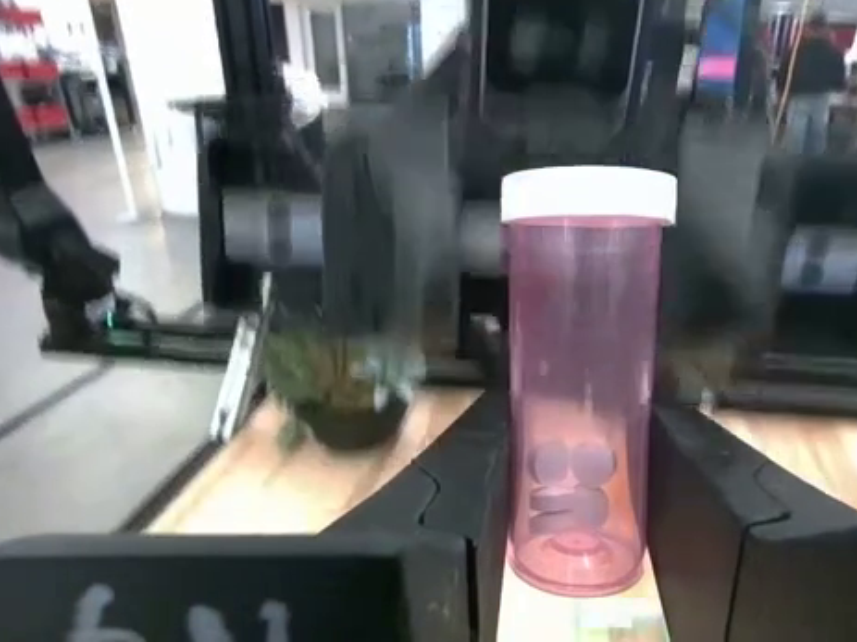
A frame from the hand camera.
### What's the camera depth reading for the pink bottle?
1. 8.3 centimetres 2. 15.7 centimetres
1

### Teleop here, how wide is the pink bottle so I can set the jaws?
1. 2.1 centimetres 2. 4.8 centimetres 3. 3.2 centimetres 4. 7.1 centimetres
1

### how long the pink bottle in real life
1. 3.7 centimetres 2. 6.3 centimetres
2

